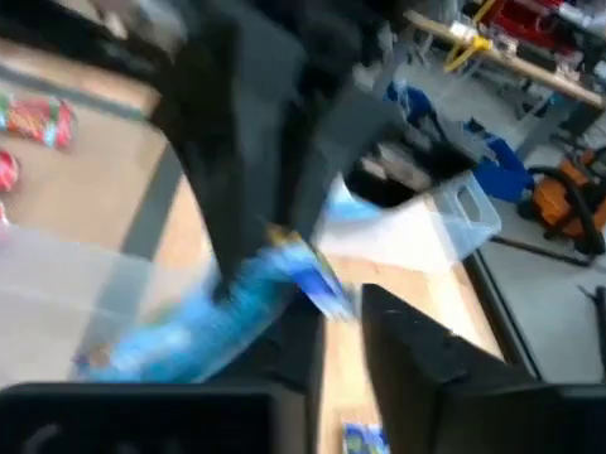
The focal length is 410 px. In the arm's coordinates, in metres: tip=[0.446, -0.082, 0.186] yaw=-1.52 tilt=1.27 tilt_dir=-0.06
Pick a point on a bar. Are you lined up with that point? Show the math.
Bar: pixel (215, 317)
Where the gripper would land, going straight down: below the picture
Error right in the picture: about -0.031 m
Error up in the picture: about -0.007 m (measured parallel to the ground, though from here the point appears above the landing spot)
Picture right, in the arm's axes = (cos(yaw), sin(yaw)) = (cos(-1.52), sin(-1.52)) = (0.051, -0.999)
Picture up, in the arm's axes = (-sin(yaw), cos(yaw)) = (0.999, 0.051)
Move = error right * picture right + error up * picture up = -0.031 * (0.051, -0.999) + (-0.007) * (0.999, 0.051) = (-0.009, 0.031) m
Goal = tip + move = (0.446, -0.082) + (-0.009, 0.031) = (0.437, -0.051) m
Length of the move = sqrt((-0.009)^2 + 0.031^2) = 0.032 m
Lined up (within 0.02 m)? 0.032 >= 0.02, so no
